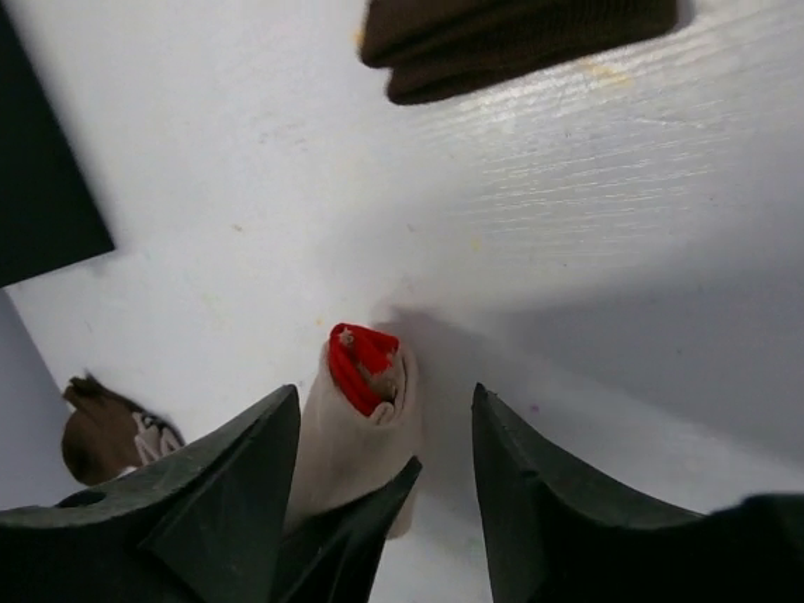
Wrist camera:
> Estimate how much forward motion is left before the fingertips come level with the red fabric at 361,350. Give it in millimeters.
25 mm
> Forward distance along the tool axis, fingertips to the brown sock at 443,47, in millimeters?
51 mm
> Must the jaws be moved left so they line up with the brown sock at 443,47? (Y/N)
N
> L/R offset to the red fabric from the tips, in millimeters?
8 mm to the left
